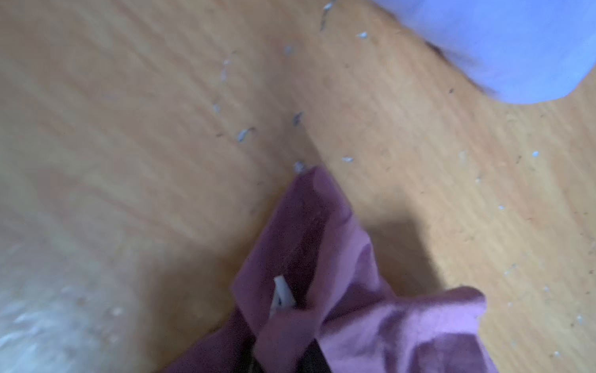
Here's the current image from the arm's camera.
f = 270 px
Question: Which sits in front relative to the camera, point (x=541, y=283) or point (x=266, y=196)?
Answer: Point (x=266, y=196).

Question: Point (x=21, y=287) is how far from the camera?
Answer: 6.6 cm.

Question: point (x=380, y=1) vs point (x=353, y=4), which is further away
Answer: Point (x=353, y=4).

